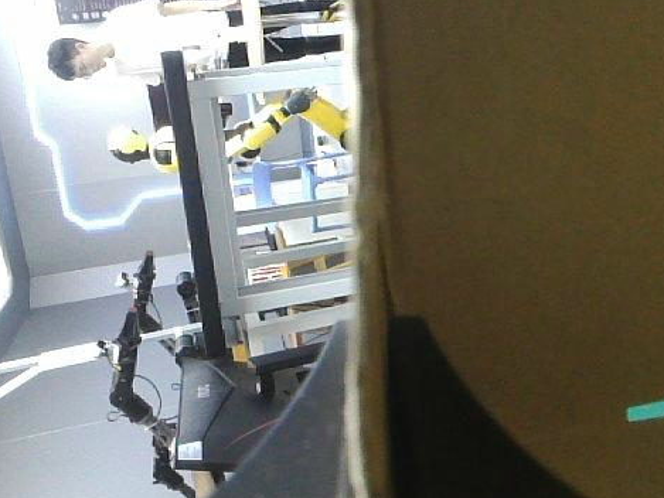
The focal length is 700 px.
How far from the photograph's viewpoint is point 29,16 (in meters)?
4.62

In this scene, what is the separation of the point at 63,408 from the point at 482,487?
453.0cm

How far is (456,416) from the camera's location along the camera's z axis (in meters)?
0.09

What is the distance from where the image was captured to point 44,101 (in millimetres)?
4801

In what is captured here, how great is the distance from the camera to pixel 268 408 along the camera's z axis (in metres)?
1.42

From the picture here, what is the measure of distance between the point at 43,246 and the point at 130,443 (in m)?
1.93

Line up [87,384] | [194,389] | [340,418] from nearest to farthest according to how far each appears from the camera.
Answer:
1. [340,418]
2. [194,389]
3. [87,384]

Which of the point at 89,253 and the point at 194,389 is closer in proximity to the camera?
the point at 194,389

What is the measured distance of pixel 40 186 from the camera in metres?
5.02

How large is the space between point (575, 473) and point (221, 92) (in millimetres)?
1607

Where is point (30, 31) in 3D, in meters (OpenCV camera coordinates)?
(-1.972, -1.433, 4.648)

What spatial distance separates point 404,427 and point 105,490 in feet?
12.69

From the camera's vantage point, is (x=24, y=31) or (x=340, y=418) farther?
(x=24, y=31)

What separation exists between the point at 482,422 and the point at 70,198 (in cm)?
533.7

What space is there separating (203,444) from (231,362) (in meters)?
0.33

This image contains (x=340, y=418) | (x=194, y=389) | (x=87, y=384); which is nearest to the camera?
(x=340, y=418)

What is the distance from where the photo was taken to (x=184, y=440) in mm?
1335

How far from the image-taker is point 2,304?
4.92 m

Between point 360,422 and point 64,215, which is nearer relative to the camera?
point 360,422

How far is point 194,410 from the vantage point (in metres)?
1.44

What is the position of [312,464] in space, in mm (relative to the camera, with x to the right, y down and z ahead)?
(-2, 23, 77)

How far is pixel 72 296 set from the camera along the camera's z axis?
5.29 m

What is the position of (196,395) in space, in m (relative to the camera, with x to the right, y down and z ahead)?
(-0.277, 0.298, 1.498)
